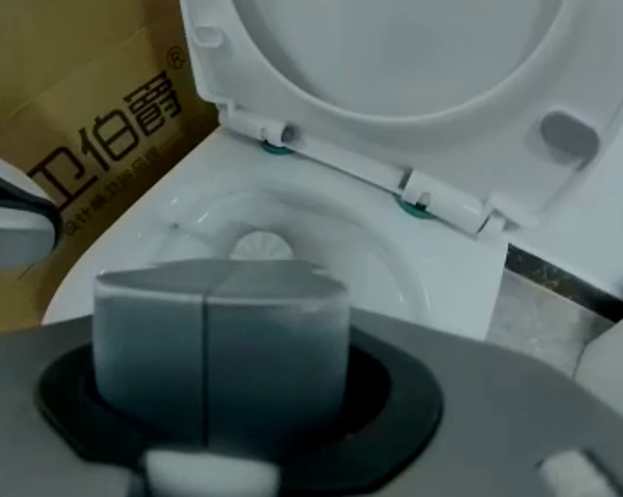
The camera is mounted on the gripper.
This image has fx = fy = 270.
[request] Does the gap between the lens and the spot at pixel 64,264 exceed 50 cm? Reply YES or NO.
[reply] NO
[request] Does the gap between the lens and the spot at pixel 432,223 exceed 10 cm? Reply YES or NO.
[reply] YES
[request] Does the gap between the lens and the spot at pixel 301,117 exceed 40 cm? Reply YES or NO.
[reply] NO
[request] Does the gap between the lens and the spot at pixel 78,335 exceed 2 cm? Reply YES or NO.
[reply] YES
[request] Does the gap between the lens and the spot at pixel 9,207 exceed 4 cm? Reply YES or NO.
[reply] YES
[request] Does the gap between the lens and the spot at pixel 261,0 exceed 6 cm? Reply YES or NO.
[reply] YES
